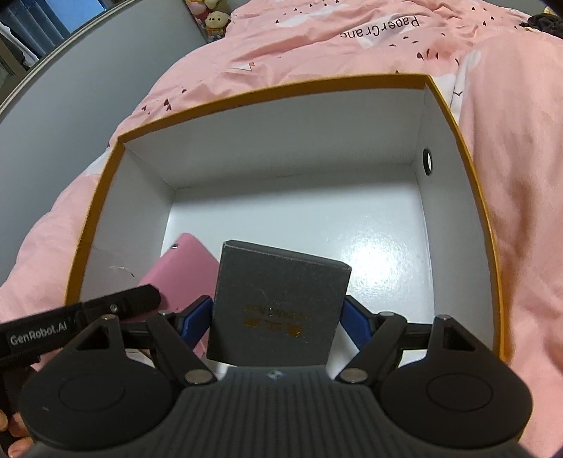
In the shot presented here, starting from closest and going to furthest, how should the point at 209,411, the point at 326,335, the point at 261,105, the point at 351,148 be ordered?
the point at 209,411
the point at 326,335
the point at 261,105
the point at 351,148

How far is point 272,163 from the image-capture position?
0.251 metres

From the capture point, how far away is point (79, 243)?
0.623ft

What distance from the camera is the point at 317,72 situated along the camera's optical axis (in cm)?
27.8

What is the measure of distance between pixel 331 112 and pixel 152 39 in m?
1.718

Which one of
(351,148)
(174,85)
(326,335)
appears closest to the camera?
(326,335)

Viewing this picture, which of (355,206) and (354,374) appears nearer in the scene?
(354,374)

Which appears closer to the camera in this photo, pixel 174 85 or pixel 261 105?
pixel 261 105

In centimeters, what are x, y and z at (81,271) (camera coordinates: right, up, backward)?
(-17.6, -3.0, -18.9)

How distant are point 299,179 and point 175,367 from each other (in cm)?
22.7

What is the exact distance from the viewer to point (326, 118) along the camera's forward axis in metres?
0.191

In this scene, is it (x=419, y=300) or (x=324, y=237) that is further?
(x=324, y=237)

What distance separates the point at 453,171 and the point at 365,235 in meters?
0.097

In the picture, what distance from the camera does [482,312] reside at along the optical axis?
111mm

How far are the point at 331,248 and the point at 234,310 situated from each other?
5.08 inches

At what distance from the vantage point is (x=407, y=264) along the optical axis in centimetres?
20.2

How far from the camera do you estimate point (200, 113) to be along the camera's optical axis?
0.187 meters

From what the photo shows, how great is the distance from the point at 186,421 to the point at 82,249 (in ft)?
0.720

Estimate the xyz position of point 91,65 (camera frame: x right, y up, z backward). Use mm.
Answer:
(-957, 886, -884)

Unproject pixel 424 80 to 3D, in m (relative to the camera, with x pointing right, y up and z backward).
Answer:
(0.105, 0.113, -0.144)

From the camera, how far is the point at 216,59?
0.485 meters

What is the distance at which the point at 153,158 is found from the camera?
0.802 feet

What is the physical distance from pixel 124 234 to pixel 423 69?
1.247 ft
